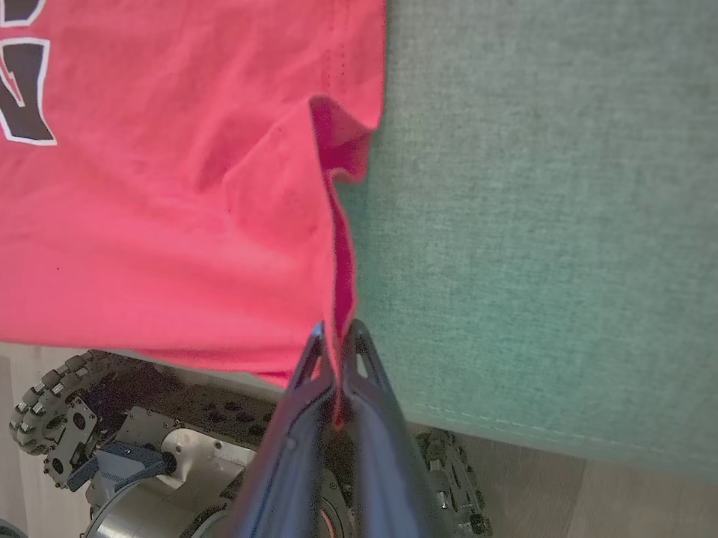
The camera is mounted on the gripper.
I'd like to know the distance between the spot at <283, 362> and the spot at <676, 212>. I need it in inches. about 5.2 in
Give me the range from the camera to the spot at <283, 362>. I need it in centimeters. about 14.1 cm
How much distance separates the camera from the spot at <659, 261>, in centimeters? about 10.9 cm
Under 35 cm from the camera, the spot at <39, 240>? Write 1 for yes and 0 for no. 1
